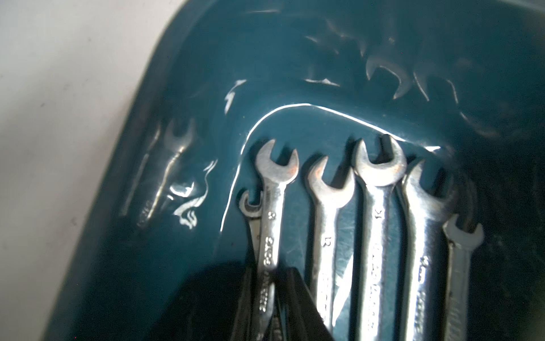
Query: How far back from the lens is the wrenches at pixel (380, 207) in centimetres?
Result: 10.2 centimetres
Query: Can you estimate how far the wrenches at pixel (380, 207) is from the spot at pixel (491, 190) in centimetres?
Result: 6.0 centimetres
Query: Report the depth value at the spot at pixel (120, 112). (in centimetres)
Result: 10.6 centimetres
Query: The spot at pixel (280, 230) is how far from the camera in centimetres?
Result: 9.6 centimetres
